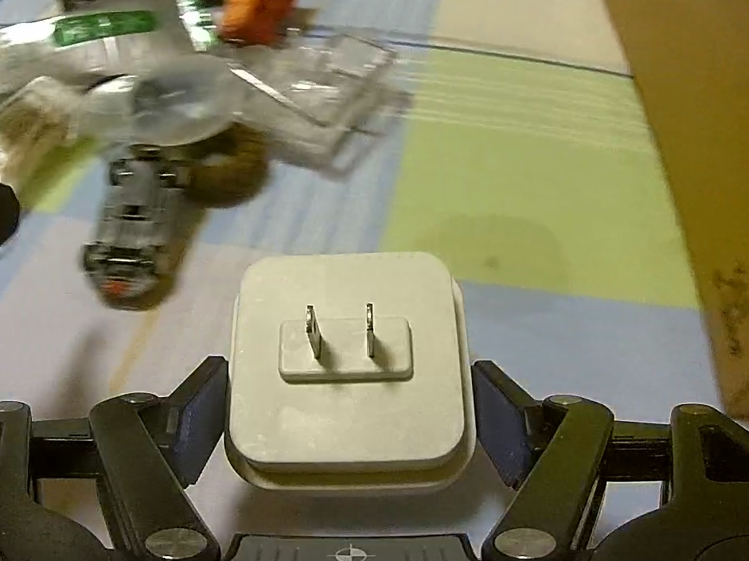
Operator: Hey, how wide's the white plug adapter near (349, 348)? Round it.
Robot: 5 cm
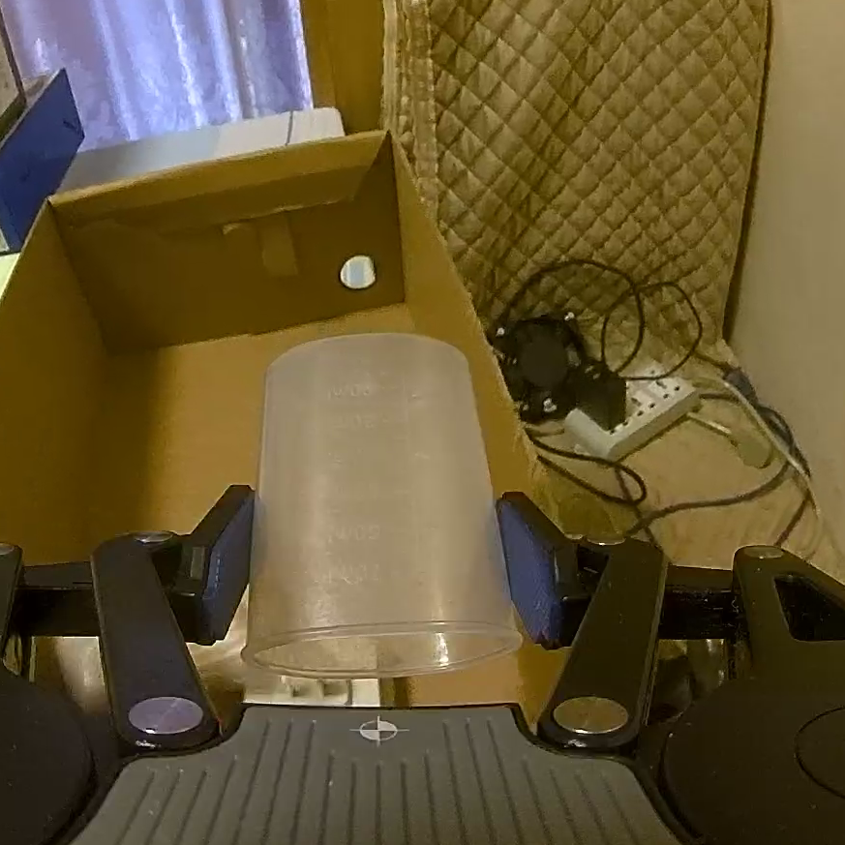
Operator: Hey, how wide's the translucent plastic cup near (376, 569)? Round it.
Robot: 4 cm
